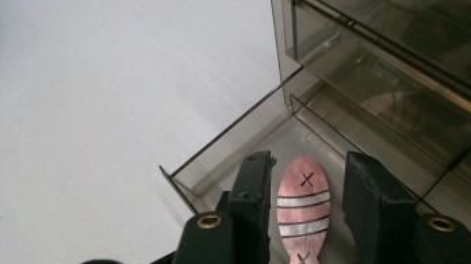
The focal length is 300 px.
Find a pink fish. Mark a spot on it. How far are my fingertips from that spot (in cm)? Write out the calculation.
Where the fingertips would meet: at (301, 170), depth ≈ 11.2 cm
Pink fish: at (303, 199), depth ≈ 11.8 cm
Forward = object depth - fingertip depth = 11.8 - 11.2 = 0.6 cm
Right of the fingertips ≈ 0.1 cm
Down from the fingertips ≈ 1.2 cm
Distance = sqrt(forward^2 + right^2 + down^2) = sqrt(0.6^2 + 0.1^2 + 1.2^2) = 1.3 cm
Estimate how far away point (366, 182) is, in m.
0.078
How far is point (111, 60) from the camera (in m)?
0.193
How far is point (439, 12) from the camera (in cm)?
6.8
